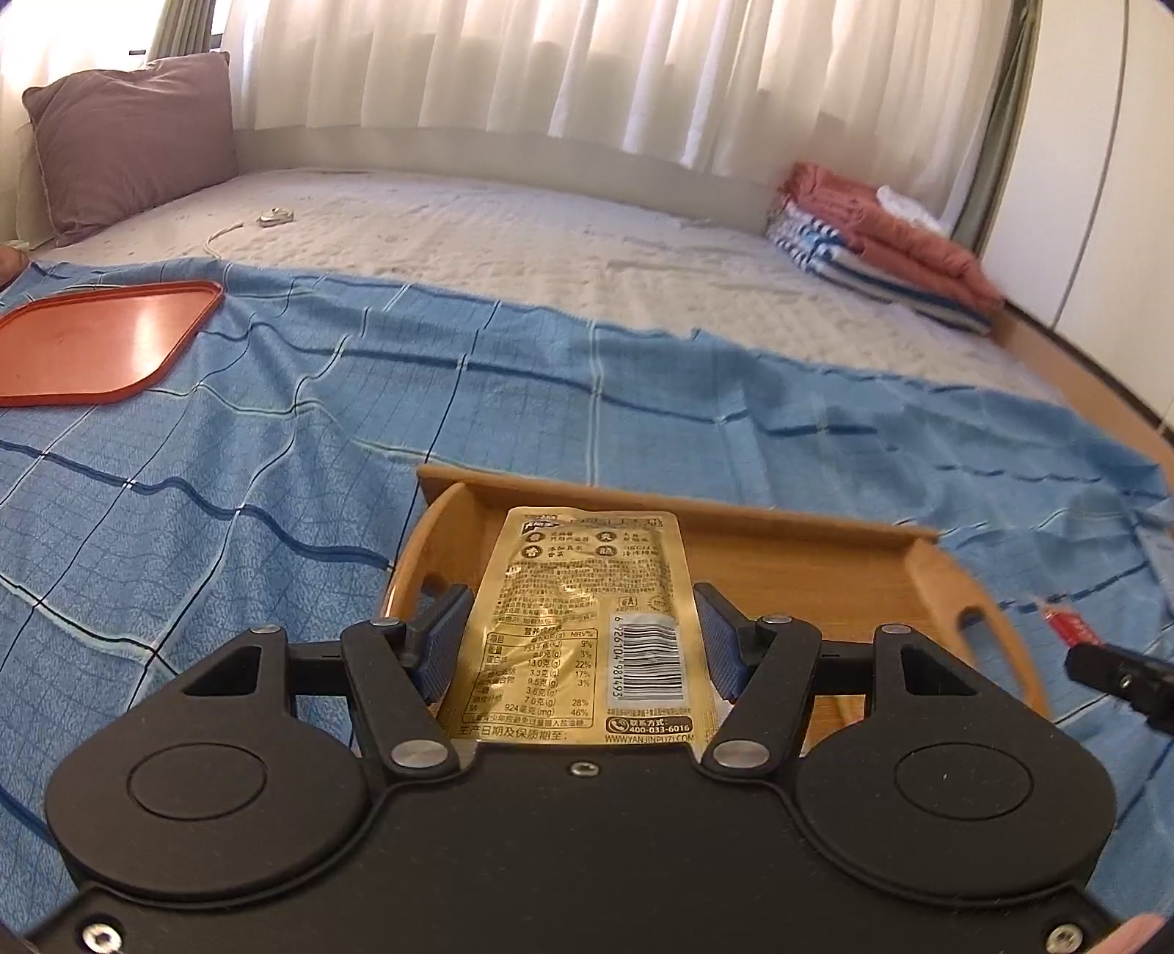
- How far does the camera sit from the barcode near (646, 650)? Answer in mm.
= 122
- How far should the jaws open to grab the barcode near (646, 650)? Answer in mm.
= 16
